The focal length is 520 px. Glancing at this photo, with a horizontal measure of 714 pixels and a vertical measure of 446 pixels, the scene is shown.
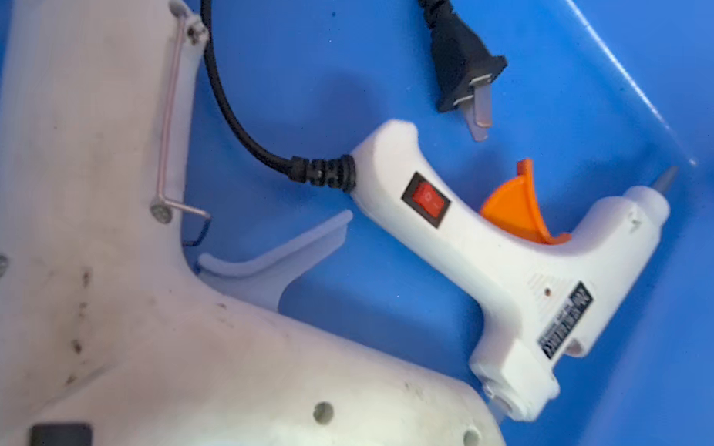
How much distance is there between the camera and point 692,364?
0.620ft

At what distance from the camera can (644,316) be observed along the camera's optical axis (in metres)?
0.218

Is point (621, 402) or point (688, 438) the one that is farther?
point (621, 402)

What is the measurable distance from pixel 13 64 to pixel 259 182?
70 millimetres

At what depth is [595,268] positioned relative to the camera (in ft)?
0.610

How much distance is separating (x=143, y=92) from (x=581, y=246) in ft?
0.498

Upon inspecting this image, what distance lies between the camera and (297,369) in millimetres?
136

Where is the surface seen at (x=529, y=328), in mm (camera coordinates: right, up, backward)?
(60, -35, -173)

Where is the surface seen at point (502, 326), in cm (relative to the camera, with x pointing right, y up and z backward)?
(5.1, -3.5, -17.7)

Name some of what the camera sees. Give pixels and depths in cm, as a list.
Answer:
- small white glue gun (507, 269): 17.4 cm
- big white glue gun (83, 269): 11.3 cm

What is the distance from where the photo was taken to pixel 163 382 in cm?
11.7

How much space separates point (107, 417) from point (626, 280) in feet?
0.586

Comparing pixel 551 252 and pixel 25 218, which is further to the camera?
pixel 551 252

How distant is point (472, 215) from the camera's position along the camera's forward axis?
6.77 inches

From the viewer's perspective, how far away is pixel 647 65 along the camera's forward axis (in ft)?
0.738

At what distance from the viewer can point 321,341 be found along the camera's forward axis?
14.4 centimetres

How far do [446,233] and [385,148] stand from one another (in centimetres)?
3.2

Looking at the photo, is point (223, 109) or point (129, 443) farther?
point (223, 109)
